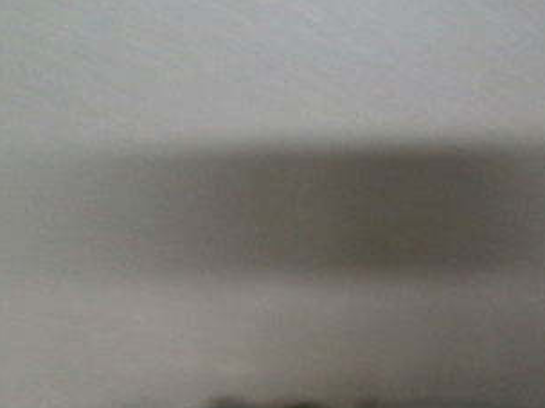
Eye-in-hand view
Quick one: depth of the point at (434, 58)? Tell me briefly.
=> In this image, the depth of the point at (434, 58) is roughly 15.0 cm.
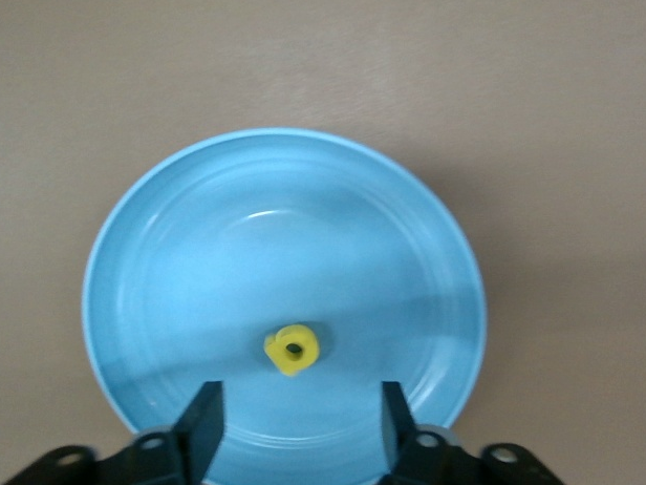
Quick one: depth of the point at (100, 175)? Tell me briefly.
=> In this image, the depth of the point at (100, 175) is roughly 20.9 cm.
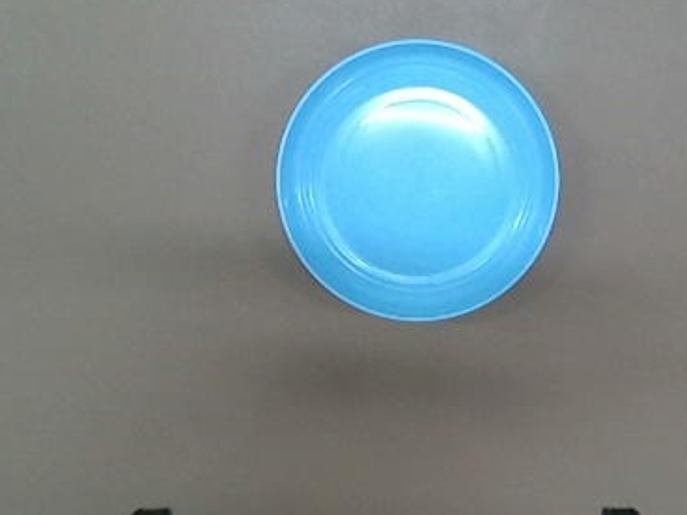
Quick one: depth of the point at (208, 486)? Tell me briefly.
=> In this image, the depth of the point at (208, 486) is roughly 58.8 cm.
